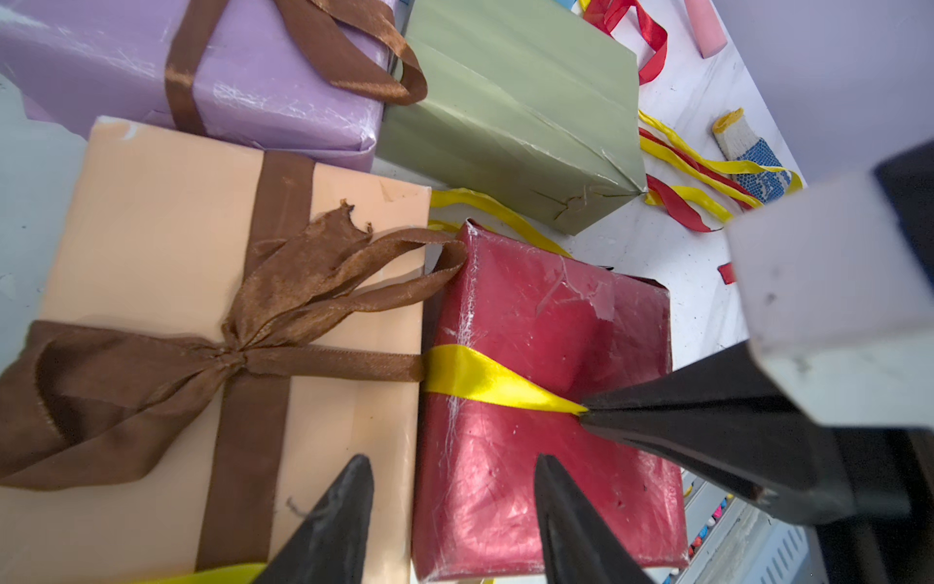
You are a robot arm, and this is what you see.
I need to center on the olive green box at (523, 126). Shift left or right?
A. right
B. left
A.
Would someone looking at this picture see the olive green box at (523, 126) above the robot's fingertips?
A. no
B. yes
B.
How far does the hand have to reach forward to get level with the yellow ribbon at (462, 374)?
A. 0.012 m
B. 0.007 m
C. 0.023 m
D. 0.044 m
D.
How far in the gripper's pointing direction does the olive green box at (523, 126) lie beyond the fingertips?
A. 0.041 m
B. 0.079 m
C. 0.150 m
C.
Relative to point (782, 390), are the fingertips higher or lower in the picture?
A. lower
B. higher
A.
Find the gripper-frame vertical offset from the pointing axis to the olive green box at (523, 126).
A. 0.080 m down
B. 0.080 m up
B.
